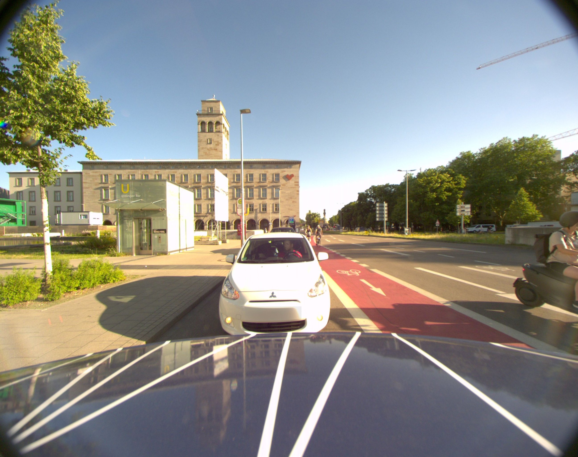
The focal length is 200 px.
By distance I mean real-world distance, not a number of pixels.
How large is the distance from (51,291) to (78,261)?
24.6ft

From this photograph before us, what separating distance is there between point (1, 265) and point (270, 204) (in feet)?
159

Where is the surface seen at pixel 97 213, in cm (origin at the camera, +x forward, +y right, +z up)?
(4592, -4356, 384)

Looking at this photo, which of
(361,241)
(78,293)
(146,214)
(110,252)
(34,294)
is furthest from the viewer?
(361,241)

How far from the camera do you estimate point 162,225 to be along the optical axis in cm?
1127

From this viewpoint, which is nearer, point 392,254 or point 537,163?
point 392,254

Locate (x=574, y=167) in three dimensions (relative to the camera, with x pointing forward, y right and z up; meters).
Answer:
(48.17, 67.52, 14.97)

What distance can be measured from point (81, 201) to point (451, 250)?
8438cm

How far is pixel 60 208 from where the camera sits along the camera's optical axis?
58.4m

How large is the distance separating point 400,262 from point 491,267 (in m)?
2.97

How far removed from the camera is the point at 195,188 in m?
55.5

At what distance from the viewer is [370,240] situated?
22.4 meters

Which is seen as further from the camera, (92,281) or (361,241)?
(361,241)

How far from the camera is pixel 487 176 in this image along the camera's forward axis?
57.2m

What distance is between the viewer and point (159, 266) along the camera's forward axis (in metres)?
8.60

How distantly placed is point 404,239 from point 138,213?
23994 millimetres

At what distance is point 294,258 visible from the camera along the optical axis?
459 cm

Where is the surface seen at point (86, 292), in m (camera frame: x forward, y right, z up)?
(4.93, -4.95, -1.50)

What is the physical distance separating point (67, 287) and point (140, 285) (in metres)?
1.45

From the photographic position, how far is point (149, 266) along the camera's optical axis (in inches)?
337

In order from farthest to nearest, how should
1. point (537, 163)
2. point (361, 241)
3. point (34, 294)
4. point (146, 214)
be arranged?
1. point (537, 163)
2. point (361, 241)
3. point (146, 214)
4. point (34, 294)

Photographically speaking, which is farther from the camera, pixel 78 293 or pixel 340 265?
pixel 340 265

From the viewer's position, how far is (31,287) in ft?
14.2
